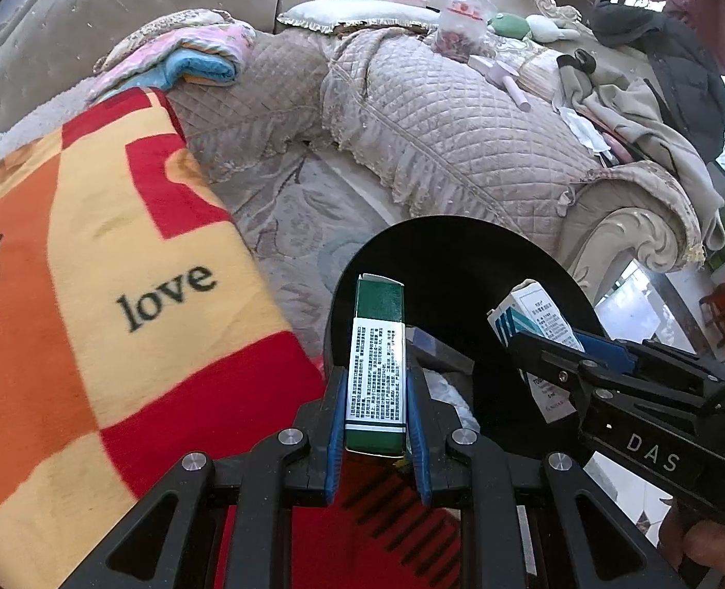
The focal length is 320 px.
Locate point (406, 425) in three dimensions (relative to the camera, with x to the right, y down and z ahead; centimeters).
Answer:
(1.4, 4.4, 9.9)

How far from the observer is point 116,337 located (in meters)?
0.123

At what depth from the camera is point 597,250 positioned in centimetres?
45.8

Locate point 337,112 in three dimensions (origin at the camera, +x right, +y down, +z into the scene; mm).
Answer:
(-84, -581, 897)

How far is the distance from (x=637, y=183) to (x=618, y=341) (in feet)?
1.319

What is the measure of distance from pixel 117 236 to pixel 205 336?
10.0cm

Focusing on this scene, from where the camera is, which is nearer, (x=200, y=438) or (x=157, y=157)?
(x=200, y=438)

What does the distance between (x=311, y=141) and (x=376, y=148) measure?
320 mm

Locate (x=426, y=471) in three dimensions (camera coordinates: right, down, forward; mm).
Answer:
(15, 43, 67)

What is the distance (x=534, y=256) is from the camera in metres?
0.225

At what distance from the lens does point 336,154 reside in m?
1.005

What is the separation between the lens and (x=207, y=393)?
120mm

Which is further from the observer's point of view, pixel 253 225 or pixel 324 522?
pixel 253 225

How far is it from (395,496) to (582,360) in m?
0.098

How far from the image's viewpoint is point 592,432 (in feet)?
0.247

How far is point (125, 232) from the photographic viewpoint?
0.156 m

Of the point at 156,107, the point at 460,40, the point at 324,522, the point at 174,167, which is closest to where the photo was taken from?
the point at 324,522

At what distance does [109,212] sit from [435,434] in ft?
0.761

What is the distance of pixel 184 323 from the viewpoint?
0.135m

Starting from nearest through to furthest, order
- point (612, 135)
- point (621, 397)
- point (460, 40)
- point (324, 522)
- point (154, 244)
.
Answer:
1. point (621, 397)
2. point (324, 522)
3. point (154, 244)
4. point (612, 135)
5. point (460, 40)

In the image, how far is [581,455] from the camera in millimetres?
140

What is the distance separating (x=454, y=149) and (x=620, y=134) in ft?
1.515

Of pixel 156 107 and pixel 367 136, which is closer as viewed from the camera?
pixel 156 107
